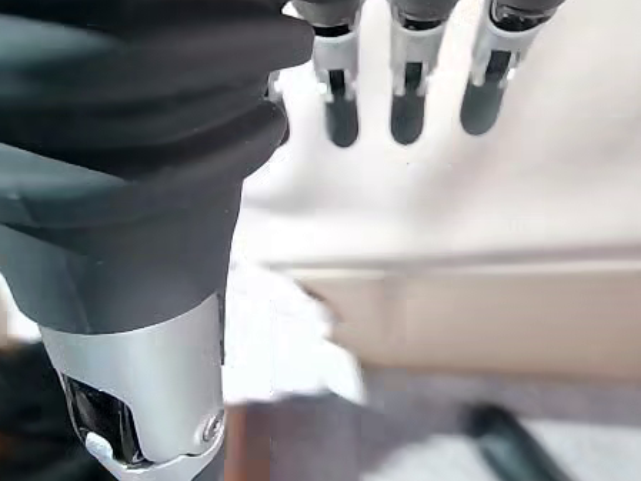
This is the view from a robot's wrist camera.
If I'm looking through this camera, how far away is the spot at 413,328? Answer in a sentence. -> I'd say 410 millimetres.
Depth check: which is nearer the camera, the spot at 187,143 or the spot at 511,446? Answer in a sentence. -> Pretty sure it's the spot at 187,143.
Need the farther of the spot at 246,358 and the spot at 560,443 from the camera. Tell me briefly. -> Probably the spot at 560,443.
Depth reading at the spot at 376,440? Tell me briefly. -> Approximately 601 millimetres.
Estimate depth: the spot at 498,401. Tell me briefly. -> Approximately 571 millimetres.
Kindly provide the distance between the spot at 498,401 and the spot at 376,440. Answer in a sentence. -> I get 171 millimetres.
